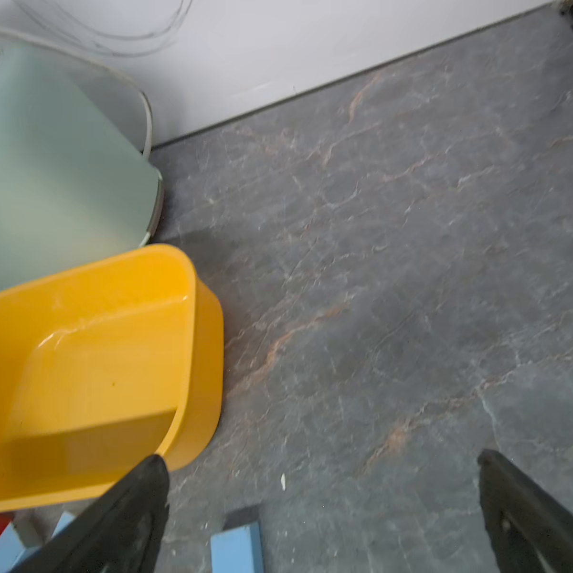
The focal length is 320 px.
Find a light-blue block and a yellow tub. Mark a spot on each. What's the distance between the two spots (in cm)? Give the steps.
Light-blue block: pixel (234, 546), depth ≈ 20.6 cm
Yellow tub: pixel (75, 383), depth ≈ 30.3 cm
Offset in the image plane ≈ 19.1 cm
Depth offset = 30.3 − 20.6 = 9.7 cm
Straight-line distance = √(offset in the image plane² + depth offset²) = √(19.1² + 9.7²) = 21.4 cm
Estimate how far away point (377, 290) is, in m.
0.27
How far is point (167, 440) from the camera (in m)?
0.19
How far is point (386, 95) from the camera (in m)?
0.36
